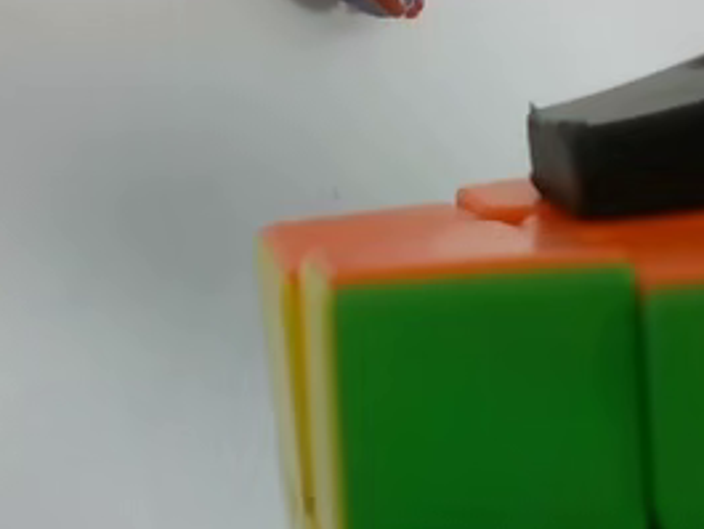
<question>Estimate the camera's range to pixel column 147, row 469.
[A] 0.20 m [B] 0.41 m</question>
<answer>[B] 0.41 m</answer>
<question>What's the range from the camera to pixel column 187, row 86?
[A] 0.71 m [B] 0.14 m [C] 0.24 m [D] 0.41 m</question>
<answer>[D] 0.41 m</answer>
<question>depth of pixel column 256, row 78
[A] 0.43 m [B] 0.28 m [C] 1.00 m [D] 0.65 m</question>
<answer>[A] 0.43 m</answer>
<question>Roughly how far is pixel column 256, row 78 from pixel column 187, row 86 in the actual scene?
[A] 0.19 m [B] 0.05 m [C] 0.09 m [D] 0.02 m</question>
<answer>[D] 0.02 m</answer>
